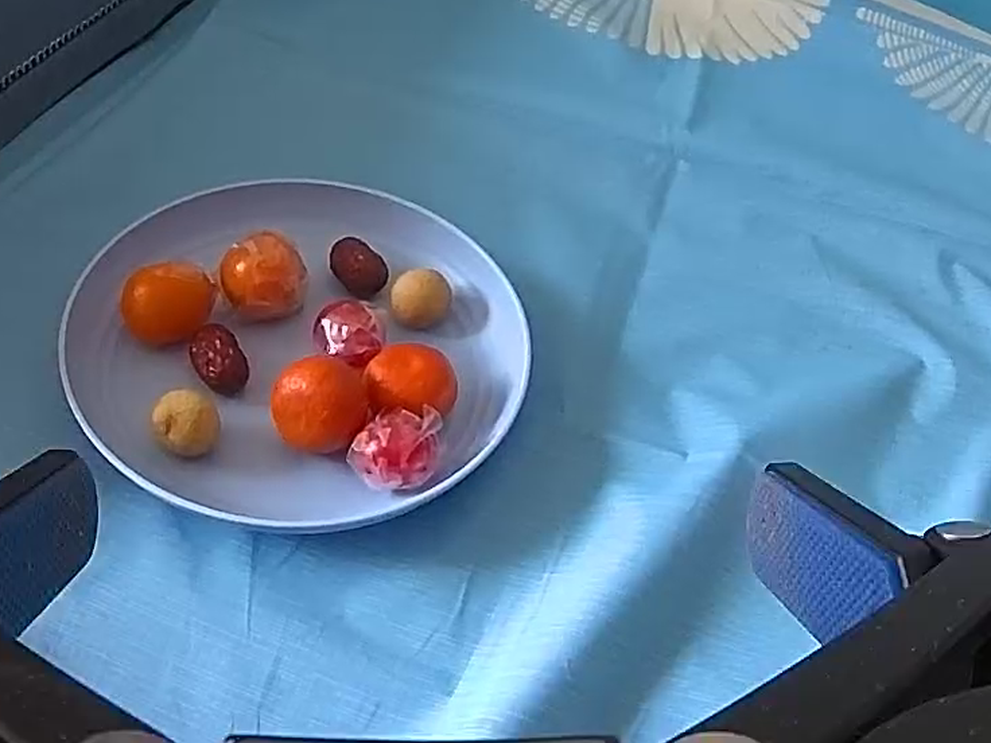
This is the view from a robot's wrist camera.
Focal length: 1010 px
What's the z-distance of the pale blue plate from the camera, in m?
0.363 m, roughly.
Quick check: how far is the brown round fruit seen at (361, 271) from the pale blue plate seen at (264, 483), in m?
About 0.115 m, straight-line.
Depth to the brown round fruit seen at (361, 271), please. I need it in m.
About 0.443 m.
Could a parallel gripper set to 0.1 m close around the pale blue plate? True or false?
false
